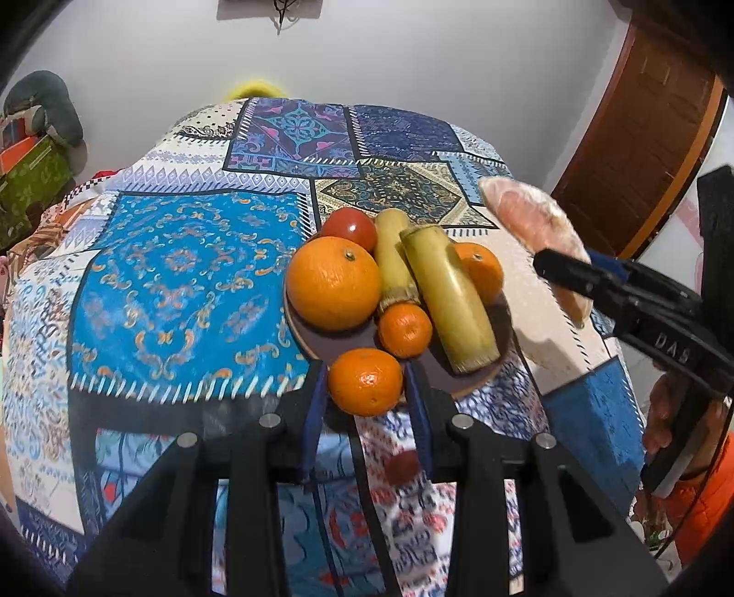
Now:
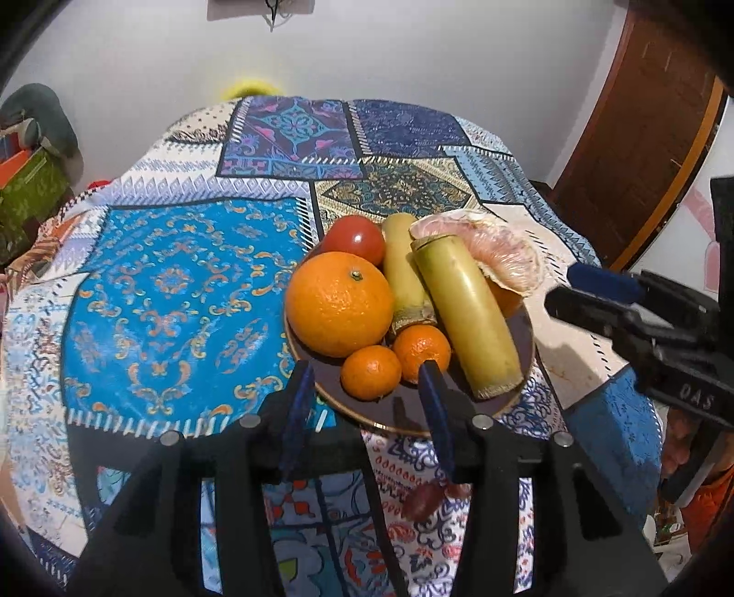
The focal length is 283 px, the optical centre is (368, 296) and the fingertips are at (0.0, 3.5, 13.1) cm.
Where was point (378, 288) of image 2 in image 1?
[369, 269]
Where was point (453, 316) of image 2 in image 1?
[435, 296]
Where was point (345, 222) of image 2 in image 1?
[341, 213]
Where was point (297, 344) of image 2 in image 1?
[294, 317]
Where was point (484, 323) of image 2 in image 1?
[462, 303]
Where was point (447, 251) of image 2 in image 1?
[431, 239]
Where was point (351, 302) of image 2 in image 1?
[344, 278]
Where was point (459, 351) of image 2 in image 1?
[439, 327]
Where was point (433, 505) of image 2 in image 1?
[414, 473]
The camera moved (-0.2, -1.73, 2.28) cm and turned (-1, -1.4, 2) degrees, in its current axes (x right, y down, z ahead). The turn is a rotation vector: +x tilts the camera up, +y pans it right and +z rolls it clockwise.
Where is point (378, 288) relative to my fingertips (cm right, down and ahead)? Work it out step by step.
Match in image 1: (369, 269)
Lens distortion: small
Without the rotation = (369, 269) rotated by (1, 1.4, -2) degrees = (375, 264)
Disparity in y = 264 - 288 = -24 px
Pixels from centre = 264 - 296 = -32 px
Depth = (focal length * move down - pixels from centre * move ahead) / disparity = (283 * (-1.73) - (-32) * 2.28) / (-24) = (-489.59 - (-72.96)) / (-24) = -416.63 / (-24) = 17.4 cm
Right of the camera = (x - centre x) * depth / focal length = (378 - 368) * 17.4 / 283 = 0.6 cm
Down from the camera = (y - centre y) * depth / focal length = (288 - 296) * 17.4 / 283 = -0.5 cm
Offset = (right, down, depth) - fingertips = (0.6, -0.5, 17.4) - (0.0, 3.5, 13.1) = (0.6, -4.0, 4.3) cm
Between the fingers? no
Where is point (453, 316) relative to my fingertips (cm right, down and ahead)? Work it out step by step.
Match in image 1: (435, 296)
Lens distortion: small
Without the rotation = (435, 296) rotated by (1, 1.4, -2) degrees = (442, 289)
Disparity in y = 289 - 316 = -27 px
Pixels from centre = 289 - 296 = -7 px
Depth = (focal length * move down - pixels from centre * move ahead) / disparity = (283 * (-1.73) - (-7) * 2.28) / (-27) = (-489.59 - (-15.96)) / (-27) = -473.63 / (-27) = 17.5 cm
Right of the camera ~ 5.5 cm
Down from the camera ~ 1.3 cm
Offset = (right, down, depth) - fingertips = (5.5, 1.3, 17.5) - (0.0, 3.5, 13.1) = (5.5, -2.2, 4.4) cm
Between the fingers? no
